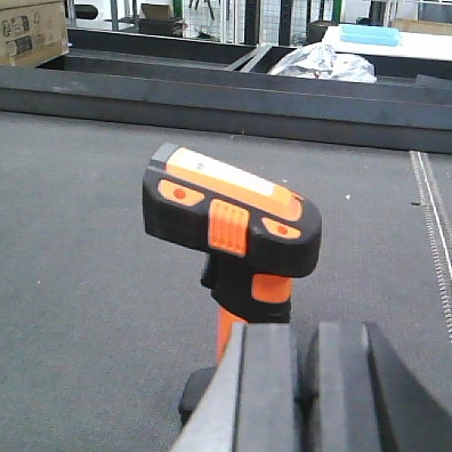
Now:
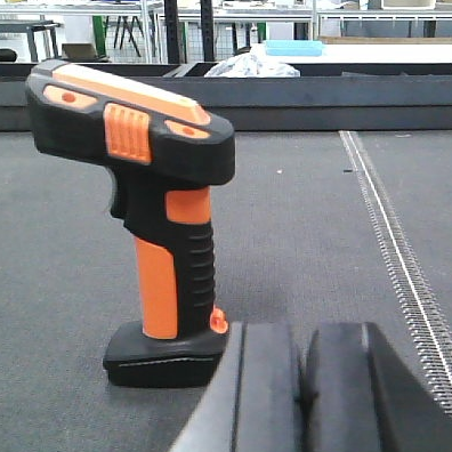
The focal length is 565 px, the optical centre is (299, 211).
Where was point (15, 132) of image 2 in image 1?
[100, 122]
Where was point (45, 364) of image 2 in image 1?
[125, 397]
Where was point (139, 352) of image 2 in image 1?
hidden
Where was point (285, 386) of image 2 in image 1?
moved
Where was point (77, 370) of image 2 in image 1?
[153, 408]
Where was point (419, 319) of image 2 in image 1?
out of view
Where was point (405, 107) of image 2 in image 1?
out of view
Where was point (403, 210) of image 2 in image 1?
out of view
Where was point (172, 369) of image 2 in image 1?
hidden
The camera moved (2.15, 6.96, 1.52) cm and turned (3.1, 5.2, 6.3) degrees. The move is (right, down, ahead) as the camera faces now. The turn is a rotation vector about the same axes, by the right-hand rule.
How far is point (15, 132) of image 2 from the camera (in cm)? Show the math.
In image 1: (100, 122)
Lens distortion: small
Corrected for the turn = (100, 122) rotated by (-3.1, -5.2, -6.3) degrees = (35, 176)
Shift in y = 176 - 132 = 44 px
Pixels from centre = 176 - 211 = -35 px
Depth = (focal length * move down - pixels from centre * move ahead) / shift = (565 * 6.96 - (-35) * 1.52) / 44 = (3932.4 - (-53.2)) / 44 = 3985.6 / 44 = 90.6 cm
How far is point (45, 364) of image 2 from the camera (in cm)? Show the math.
In image 1: (125, 397)
Lens distortion: small
Corrected for the turn = (125, 397) rotated by (-3.1, -5.2, -6.3) degrees = (88, 460)
Shift in y = 460 - 364 = 96 px
Pixels from centre = 460 - 211 = 249 px
Depth = (focal length * move down - pixels from centre * move ahead) / shift = (565 * 6.96 - 249 * 1.52) / 96 = (3932.4 - 378.48) / 96 = 3553.92 / 96 = 37.0 cm
